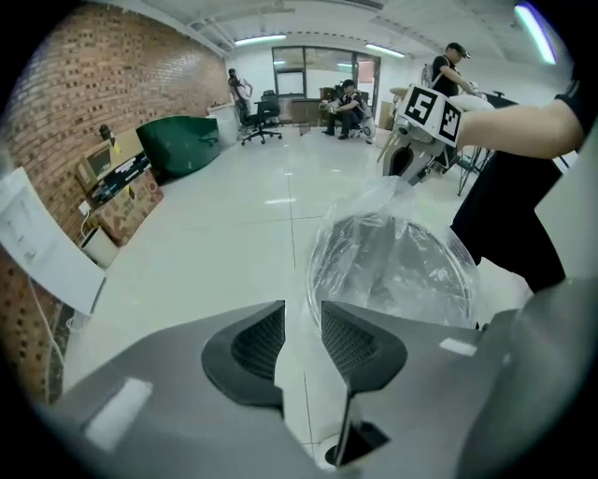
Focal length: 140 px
depth order the point at (x=369, y=175) vs the point at (x=432, y=205) - farther: the point at (x=369, y=175)
farther of the point at (x=237, y=198) and the point at (x=255, y=170): the point at (x=255, y=170)
far object the point at (x=281, y=198) vs the point at (x=264, y=166): the point at (x=264, y=166)
the point at (x=369, y=175)–the point at (x=237, y=198) distance: 102 centimetres
range to the point at (x=176, y=171): 118 centimetres
distance between the point at (x=176, y=171) and the point at (x=432, y=205): 240 centimetres
